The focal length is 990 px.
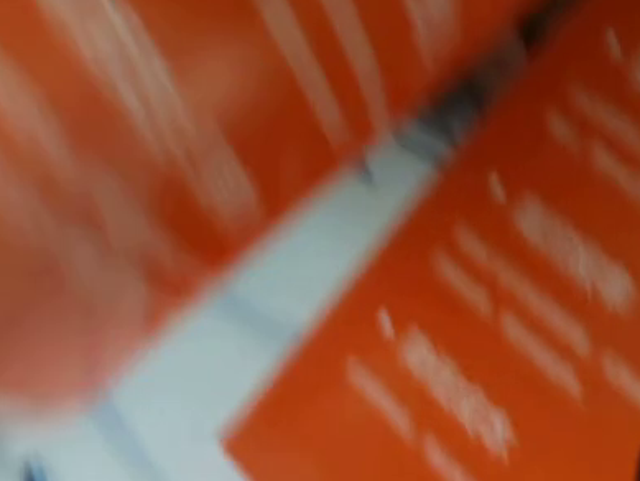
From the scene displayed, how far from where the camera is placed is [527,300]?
19.0cm

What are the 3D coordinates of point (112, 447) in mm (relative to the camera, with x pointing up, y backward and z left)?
(-45, -218, 45)

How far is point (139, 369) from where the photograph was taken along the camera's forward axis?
0.727ft

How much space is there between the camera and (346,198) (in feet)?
0.701

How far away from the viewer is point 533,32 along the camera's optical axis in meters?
0.202

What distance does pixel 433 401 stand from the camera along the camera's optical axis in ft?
0.631

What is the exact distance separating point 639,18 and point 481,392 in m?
0.078

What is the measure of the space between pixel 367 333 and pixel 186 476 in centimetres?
5.0

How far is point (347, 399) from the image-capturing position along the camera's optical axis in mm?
200

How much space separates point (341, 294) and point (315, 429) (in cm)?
2.8

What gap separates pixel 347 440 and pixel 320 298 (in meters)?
0.030

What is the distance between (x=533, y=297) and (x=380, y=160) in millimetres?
45

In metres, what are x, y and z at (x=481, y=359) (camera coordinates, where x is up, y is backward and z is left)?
(-0.023, -0.190, -0.031)

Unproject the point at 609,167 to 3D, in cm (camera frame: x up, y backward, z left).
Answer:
(1.4, -18.9, -5.4)

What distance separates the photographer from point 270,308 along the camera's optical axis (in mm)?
213

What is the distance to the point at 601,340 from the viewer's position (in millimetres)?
182

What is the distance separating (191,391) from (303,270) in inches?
1.41

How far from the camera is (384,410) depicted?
196mm
